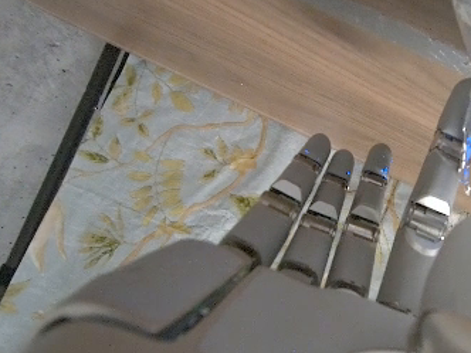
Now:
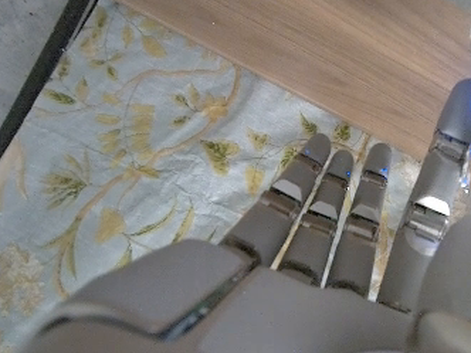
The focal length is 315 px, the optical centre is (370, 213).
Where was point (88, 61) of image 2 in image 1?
[120, 120]
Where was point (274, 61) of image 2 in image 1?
[302, 117]
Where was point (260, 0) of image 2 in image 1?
[291, 71]
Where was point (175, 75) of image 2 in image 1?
[203, 129]
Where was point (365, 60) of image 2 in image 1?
[398, 125]
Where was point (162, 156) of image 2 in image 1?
[193, 212]
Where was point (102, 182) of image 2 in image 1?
[136, 239]
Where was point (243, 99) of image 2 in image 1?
[270, 150]
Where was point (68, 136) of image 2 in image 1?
[103, 195]
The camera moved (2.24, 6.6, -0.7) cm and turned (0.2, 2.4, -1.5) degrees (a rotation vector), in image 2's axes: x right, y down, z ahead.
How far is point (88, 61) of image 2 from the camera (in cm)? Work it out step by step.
In image 1: (120, 120)
Lens distortion: small, but non-square pixels can throw off triangulation
Depth by eye ≈ 44.5 cm
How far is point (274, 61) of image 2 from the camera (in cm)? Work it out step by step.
In image 1: (302, 117)
Lens distortion: small, but non-square pixels can throw off triangulation
Depth by eye ≈ 40.4 cm
